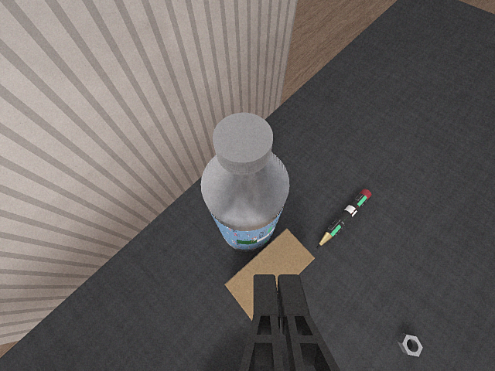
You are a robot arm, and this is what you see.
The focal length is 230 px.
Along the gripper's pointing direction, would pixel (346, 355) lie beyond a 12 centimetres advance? no
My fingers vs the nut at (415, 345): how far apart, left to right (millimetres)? From here, 146 millimetres right.
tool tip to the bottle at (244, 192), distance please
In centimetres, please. Around 5.1 centimetres, I'd say.
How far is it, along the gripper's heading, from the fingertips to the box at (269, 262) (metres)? I'd say 0.086 metres.
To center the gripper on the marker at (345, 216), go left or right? Right for the marker at (345, 216).
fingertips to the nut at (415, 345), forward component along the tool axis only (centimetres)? That'd be 7.4 centimetres.
